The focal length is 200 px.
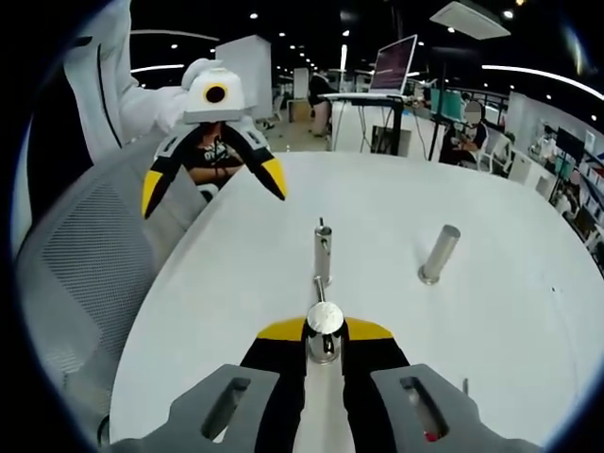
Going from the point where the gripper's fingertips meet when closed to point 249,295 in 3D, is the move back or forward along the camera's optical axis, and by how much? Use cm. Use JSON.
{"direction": "forward", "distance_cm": 5.7}

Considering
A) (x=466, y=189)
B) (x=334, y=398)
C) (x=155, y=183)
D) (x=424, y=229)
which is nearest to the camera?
(x=334, y=398)

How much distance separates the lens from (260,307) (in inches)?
6.79

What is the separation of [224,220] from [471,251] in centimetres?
36.3

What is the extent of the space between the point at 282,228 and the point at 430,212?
0.236 meters

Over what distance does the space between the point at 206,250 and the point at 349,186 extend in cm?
26.2

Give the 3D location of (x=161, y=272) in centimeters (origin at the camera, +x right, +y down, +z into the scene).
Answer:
(-19.2, 5.2, 19.8)

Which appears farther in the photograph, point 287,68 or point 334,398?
point 287,68

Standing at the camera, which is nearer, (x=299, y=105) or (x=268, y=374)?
(x=268, y=374)

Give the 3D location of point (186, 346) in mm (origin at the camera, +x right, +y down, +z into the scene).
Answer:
(-114, 104, 132)

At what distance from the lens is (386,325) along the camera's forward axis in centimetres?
15.5

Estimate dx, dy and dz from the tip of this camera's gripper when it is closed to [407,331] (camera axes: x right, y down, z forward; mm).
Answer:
(78, 26, 22)

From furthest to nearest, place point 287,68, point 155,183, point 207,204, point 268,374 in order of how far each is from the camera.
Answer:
point 287,68 > point 207,204 > point 155,183 > point 268,374

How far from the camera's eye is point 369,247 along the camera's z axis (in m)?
0.232

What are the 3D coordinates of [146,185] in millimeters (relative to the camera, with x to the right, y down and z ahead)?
(-167, -46, 146)

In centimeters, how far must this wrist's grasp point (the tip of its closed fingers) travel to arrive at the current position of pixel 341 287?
6.9

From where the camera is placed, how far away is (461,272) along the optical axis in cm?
19.3

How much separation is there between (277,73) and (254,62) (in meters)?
1.272

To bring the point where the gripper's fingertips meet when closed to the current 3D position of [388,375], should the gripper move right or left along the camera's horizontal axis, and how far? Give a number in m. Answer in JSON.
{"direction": "right", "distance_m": 0.023}

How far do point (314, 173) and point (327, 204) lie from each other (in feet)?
0.413

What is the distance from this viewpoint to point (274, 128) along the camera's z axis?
170.56 inches

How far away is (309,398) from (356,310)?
0.293ft

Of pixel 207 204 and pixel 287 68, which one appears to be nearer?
pixel 207 204

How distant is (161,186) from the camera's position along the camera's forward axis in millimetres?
164

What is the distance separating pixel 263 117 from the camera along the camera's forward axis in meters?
3.795

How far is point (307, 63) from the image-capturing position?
3.990 m

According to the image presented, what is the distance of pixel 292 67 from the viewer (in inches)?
158.41
